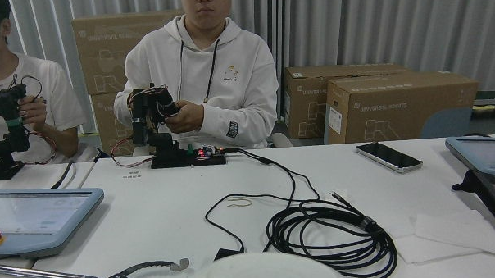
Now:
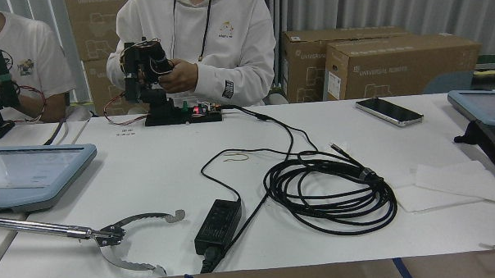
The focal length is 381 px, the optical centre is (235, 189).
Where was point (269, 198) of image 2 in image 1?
[271, 247]
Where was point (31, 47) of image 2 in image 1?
[44, 86]
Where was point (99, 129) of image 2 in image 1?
[106, 170]
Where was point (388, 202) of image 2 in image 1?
[388, 253]
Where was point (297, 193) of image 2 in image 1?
[299, 243]
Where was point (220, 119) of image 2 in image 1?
[224, 162]
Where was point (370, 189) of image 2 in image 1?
[371, 239]
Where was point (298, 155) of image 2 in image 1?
[300, 203]
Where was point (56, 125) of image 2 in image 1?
[65, 166]
